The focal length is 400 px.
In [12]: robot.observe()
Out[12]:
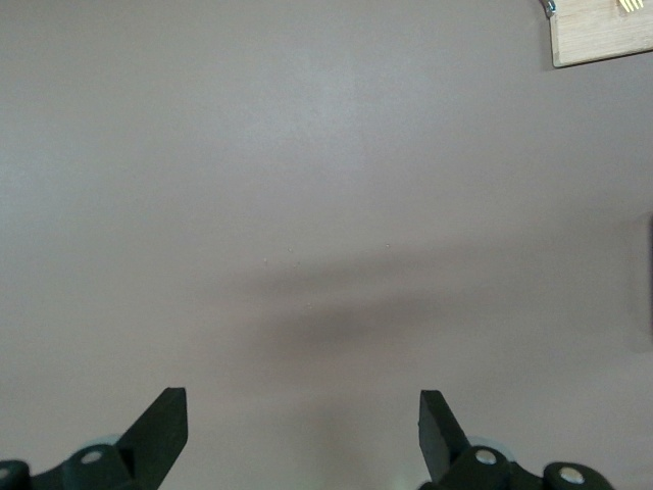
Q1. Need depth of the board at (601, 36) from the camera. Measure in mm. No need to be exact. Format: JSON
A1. {"value_mm": 481}

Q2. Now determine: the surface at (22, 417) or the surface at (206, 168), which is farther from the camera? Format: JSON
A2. {"value": "surface at (22, 417)"}

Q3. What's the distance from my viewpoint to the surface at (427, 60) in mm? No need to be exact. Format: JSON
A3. {"value_mm": 502}

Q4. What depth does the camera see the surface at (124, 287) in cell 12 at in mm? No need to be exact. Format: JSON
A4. {"value_mm": 571}

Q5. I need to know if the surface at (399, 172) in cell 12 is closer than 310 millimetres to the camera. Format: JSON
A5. {"value": false}

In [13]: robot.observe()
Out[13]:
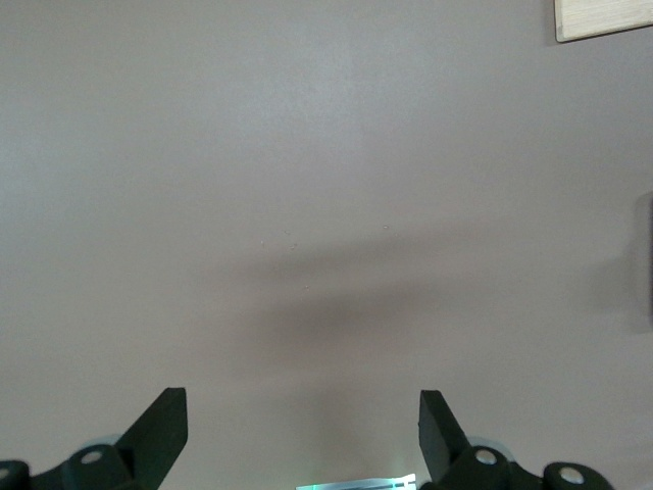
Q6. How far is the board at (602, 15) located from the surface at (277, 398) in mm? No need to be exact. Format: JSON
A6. {"value_mm": 665}

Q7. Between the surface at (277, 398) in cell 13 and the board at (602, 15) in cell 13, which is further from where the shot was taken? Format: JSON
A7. {"value": "surface at (277, 398) in cell 13"}

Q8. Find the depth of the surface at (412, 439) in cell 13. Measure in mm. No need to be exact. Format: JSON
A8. {"value_mm": 618}

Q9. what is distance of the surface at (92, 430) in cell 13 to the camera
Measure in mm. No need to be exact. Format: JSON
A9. {"value_mm": 630}

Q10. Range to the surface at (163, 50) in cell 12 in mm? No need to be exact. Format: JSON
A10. {"value_mm": 507}

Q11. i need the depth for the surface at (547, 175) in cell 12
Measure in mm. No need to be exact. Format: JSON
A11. {"value_mm": 525}

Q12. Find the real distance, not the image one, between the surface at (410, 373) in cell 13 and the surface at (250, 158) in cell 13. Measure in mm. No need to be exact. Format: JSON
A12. {"value_mm": 387}

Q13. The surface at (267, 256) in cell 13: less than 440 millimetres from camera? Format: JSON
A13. {"value": false}

